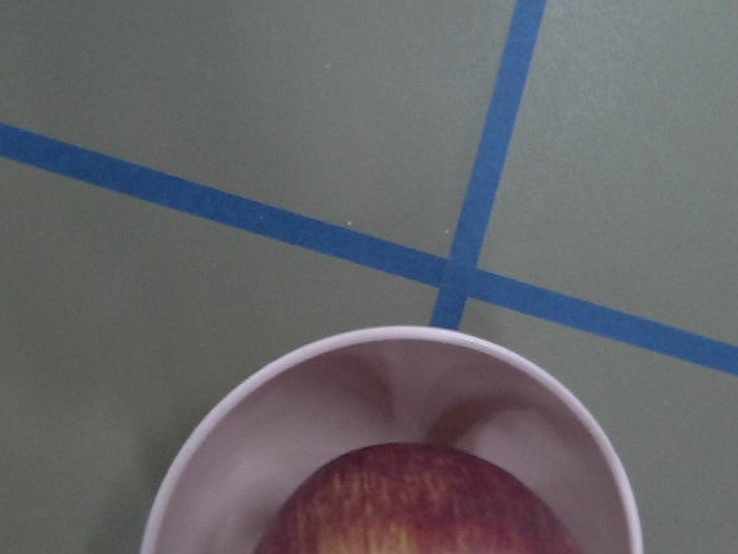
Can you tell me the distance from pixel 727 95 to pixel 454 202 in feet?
0.345

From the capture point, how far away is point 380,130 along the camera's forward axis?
0.644ft

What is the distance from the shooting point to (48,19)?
0.186 m

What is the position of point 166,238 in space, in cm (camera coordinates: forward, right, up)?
(18.9, -6.4, 1.2)

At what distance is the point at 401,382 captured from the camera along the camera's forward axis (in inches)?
7.16

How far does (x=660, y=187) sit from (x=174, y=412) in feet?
0.590

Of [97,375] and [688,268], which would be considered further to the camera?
[688,268]

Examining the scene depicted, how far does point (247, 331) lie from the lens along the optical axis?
192 mm

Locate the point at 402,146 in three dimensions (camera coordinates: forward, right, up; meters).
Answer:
(0.197, 0.011, 0.043)

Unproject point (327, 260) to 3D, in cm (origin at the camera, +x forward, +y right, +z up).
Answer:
(19.5, -1.3, 0.5)

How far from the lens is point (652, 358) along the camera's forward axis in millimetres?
208

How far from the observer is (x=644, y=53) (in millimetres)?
207

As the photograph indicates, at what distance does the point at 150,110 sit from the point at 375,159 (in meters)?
0.073

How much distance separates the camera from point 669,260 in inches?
8.20

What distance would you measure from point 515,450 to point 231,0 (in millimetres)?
166

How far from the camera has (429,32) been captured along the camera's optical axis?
198 millimetres

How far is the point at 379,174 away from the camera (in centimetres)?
19.6

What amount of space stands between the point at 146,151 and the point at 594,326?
6.26 inches

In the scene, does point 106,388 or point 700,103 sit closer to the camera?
point 106,388

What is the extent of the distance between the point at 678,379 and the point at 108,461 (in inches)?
7.59
